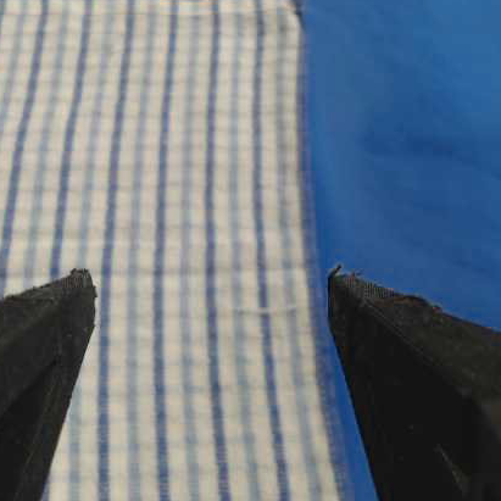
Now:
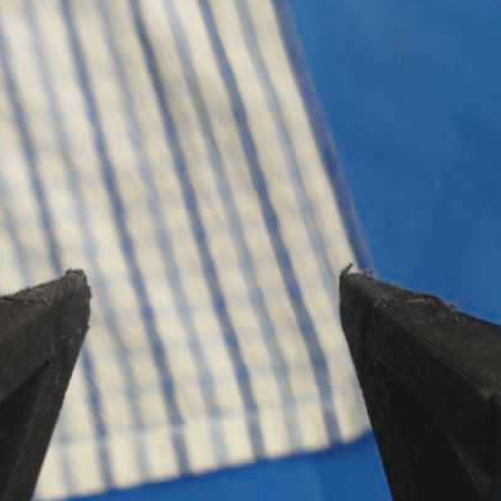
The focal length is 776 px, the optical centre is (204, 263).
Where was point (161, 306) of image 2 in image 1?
[243, 488]
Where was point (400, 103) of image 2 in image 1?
hidden
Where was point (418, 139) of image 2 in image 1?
hidden
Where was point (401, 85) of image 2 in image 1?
hidden
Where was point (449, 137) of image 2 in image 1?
hidden
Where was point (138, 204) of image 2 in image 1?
[234, 405]
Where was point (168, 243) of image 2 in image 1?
[254, 438]
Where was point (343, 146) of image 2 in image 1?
hidden
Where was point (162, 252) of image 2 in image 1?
[248, 445]
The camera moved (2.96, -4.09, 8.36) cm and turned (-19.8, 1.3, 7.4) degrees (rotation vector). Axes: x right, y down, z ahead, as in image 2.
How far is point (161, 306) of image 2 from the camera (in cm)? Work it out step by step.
In image 1: (243, 488)
Lens distortion: small
Corrected for the turn = (243, 488) rotated by (19.8, -1.3, -7.4) degrees = (235, 209)
Shift in y = 209 - 306 = -97 px
Pixels from centre = 209 - 263 = -54 px
Depth = (focal length · move down - pixels from centre · move ahead) / shift = (776 · (-4.09) - (-54) · 8.36) / (-97) = (-3173.84 - (-451.44)) / (-97) = -2722.4 / (-97) = 28.1 cm
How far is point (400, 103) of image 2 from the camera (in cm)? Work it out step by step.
In image 1: hidden, so can't triangulate
Depth by eye ≈ 29.5 cm
